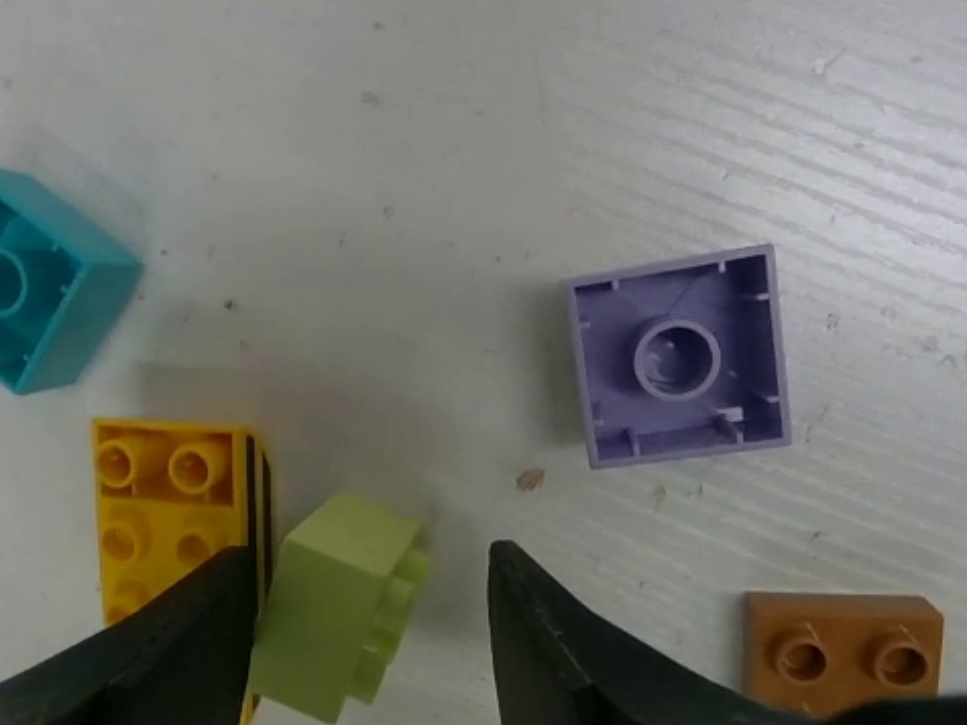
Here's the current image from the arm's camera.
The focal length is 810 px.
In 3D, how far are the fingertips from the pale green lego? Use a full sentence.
The pale green lego is located 1.0 centimetres from the end effector's fingertips.
